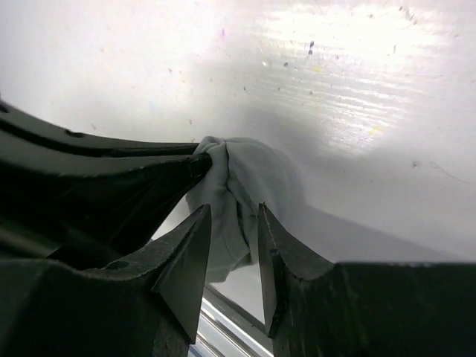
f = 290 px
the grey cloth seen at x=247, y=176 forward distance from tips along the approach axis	3 cm
